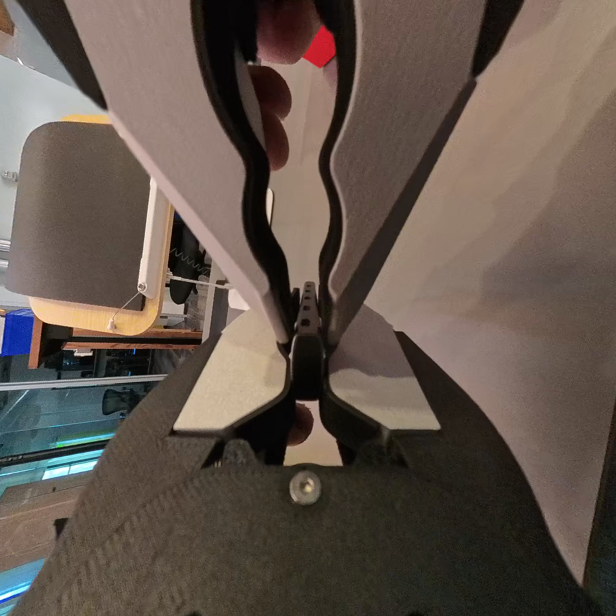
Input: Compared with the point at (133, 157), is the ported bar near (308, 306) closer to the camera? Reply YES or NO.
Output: YES.
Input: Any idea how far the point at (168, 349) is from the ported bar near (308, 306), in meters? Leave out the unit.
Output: 5.631
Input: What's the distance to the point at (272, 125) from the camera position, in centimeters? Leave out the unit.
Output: 8.8
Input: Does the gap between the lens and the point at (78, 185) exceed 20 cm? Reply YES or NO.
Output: YES.
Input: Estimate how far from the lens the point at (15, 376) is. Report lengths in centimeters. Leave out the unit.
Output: 372.2
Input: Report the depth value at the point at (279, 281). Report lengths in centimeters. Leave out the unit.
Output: 6.4
